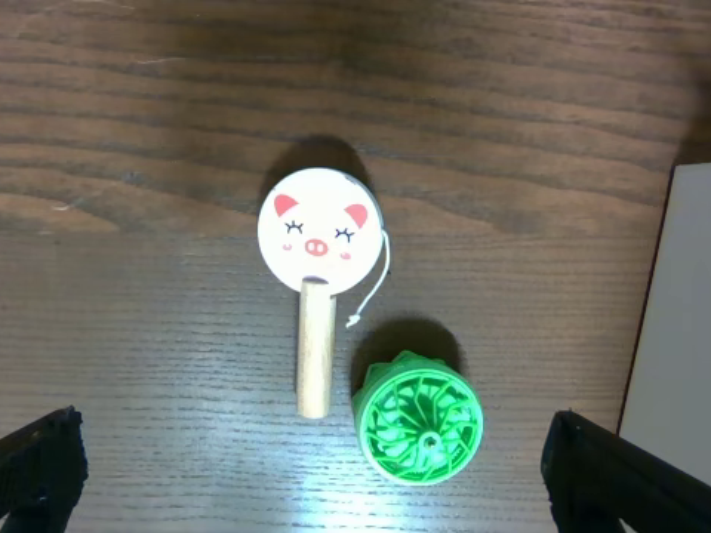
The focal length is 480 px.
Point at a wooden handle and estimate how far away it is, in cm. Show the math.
Location: (319, 302)
Edges: (312, 418), (318, 280)
Span in the image = √((318 - 312)² + (418 - 280)²) = 138 px
Physical span ≈ 5.9 cm
Distance from the camera = focal length · physical span / span in the image = 480 · 5.9 / 138 = 20.5 cm
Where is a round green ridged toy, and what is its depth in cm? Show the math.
Location: (416, 407)
Edges: (360, 391), (474, 451)
Span in the image = √((474 - 360)² + (451 - 391)²) = 129 px
Physical span ≈ 5.2 cm
Distance from the camera = focal length · physical span / span in the image = 480 · 5.2 / 129 = 19.3 cm
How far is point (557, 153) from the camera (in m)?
0.204
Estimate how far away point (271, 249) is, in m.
0.194
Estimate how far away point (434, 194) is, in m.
0.205
